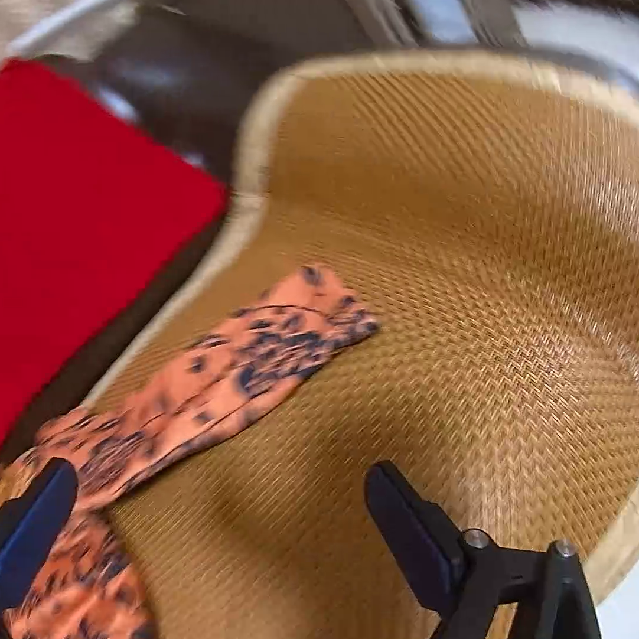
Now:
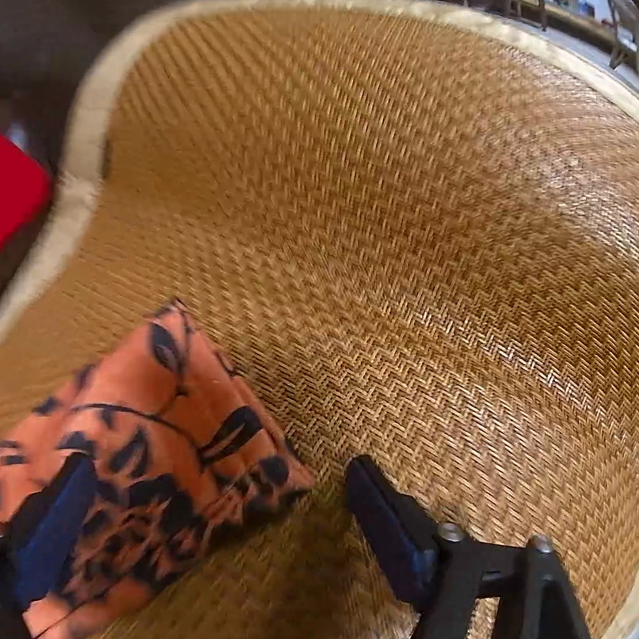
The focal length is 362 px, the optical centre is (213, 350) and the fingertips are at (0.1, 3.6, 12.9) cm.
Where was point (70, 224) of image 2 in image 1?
[243, 223]
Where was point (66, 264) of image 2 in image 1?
[242, 249]
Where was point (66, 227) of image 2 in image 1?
[240, 225]
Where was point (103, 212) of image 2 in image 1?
[269, 215]
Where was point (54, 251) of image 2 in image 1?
[232, 241]
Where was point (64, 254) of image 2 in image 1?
[240, 242]
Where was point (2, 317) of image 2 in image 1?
[194, 284]
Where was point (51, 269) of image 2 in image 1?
[231, 252]
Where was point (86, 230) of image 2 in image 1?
[256, 227]
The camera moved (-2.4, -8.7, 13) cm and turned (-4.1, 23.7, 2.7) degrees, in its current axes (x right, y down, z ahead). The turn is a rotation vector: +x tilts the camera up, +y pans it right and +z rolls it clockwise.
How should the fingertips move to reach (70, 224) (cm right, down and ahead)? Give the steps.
Same point in image 1: (243, 223)
Lens distortion: too large to triangulate
Depth ~ 30.2 cm
Right of the camera ~ -13.3 cm
Down from the camera ~ -11.7 cm
From the fingertips = (right, down, depth) - fingertips = (-13.3, -11.7, 30.2) - (0.1, 3.6, 12.9) = (-13.4, -15.3, 17.3) cm
Would the fingertips close on that exact spot? no
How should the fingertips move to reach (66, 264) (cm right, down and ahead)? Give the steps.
Same point in image 1: (242, 249)
Lens distortion: significant, but it mostly cancels in the depth
With the camera's turn undone = (242, 249) rotated by (4.1, -23.7, -2.7) degrees = (80, 216)
Disparity in y = 216 - 264 = -48 px
Pixels from centre = 216 - 350 = -134 px
Depth = (focal length * move down - pixels from centre * move ahead) / disparity = (362 * (-8.7) - (-134) * 13) / (-48) = (-3149.4 - (-1742)) / (-48) = -1407.4 / (-48) = 29.3 cm
Right of the camera ~ -13.0 cm
Down from the camera ~ -7.6 cm
From the fingertips = (right, down, depth) - fingertips = (-13.0, -7.6, 29.3) - (0.1, 3.6, 12.9) = (-13.1, -11.2, 16.4) cm
Would the fingertips close on that exact spot? no
